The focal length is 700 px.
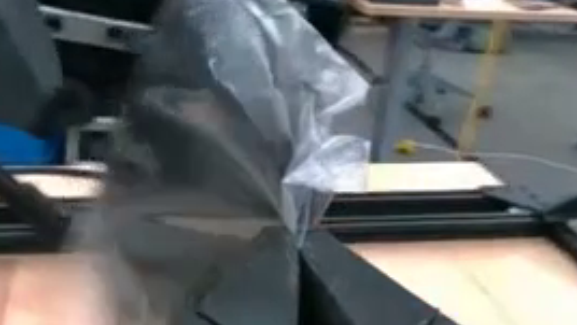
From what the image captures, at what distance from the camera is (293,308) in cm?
7.7

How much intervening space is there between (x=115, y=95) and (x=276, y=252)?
0.16 m

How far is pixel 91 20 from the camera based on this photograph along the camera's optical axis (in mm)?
216

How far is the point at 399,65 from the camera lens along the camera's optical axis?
8.883 ft

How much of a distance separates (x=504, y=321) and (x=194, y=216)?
53.7cm

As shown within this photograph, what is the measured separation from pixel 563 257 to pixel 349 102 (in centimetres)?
66.9

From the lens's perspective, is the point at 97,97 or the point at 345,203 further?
the point at 345,203

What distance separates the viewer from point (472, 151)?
10.621 ft

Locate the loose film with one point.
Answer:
[218, 67]

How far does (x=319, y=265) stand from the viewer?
9.0 centimetres

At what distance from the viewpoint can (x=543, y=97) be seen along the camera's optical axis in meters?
4.03

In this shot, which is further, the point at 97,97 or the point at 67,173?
the point at 67,173

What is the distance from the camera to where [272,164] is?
118mm

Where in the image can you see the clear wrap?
(272,205)

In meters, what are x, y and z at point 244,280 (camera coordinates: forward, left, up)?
(0.084, 0.006, -0.014)

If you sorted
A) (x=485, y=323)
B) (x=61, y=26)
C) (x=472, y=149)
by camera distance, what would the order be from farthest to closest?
(x=472, y=149) → (x=485, y=323) → (x=61, y=26)

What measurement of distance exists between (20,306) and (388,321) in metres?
0.54

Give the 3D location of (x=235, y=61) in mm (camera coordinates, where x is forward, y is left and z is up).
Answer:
(129, 10, 19)

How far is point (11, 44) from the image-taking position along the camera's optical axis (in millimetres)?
168
